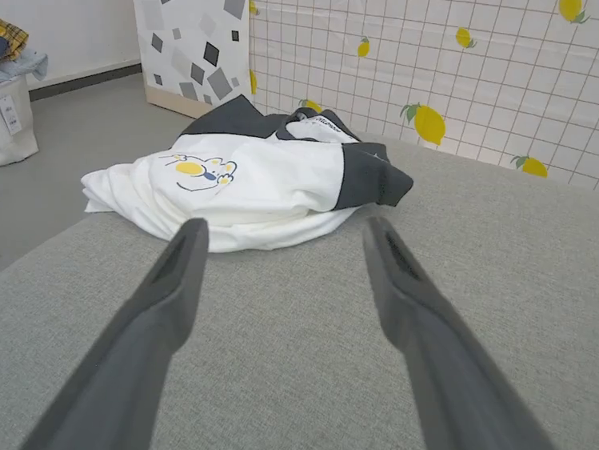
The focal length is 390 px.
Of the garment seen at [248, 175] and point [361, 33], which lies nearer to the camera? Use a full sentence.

Between the garment seen at [248, 175] and point [361, 33], the one closer to the camera is the garment seen at [248, 175].

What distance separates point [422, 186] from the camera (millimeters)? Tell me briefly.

The camera is separated from point [422, 186] by 424 millimeters.

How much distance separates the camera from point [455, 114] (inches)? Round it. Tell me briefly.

Point [455, 114] sits 37 inches from the camera.

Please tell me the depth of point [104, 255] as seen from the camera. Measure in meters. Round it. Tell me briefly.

Point [104, 255] lies at roughly 0.32 meters from the camera.

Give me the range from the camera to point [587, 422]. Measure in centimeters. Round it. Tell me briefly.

Point [587, 422] sits 23 centimeters from the camera.

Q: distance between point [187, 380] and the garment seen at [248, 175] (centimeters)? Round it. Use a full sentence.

The vector from point [187, 380] to the garment seen at [248, 175] has a length of 17 centimeters.

